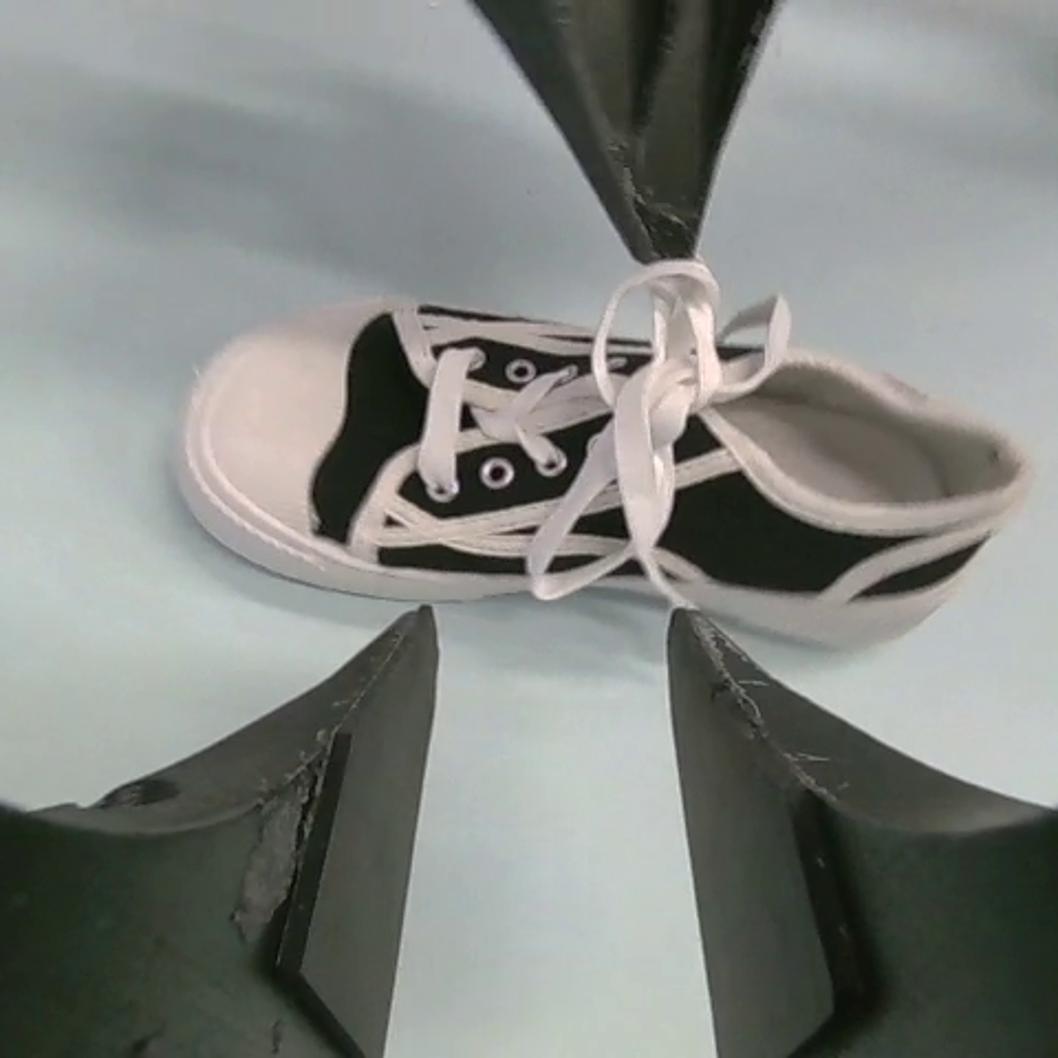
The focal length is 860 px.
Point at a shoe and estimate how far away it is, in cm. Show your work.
Location: (389, 450)
Edges: (193, 394), (1028, 481)
Apparent size = sqrt((1028 - 193)^2 + (481 - 394)^2) = 840 px
Physical size: about 22.9 cm
Depth = focal length * physical size / apparent size = 860 * 22.9 / 840 = 23.4 cm
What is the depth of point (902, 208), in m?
0.357
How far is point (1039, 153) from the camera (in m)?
0.379
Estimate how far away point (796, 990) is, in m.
0.074
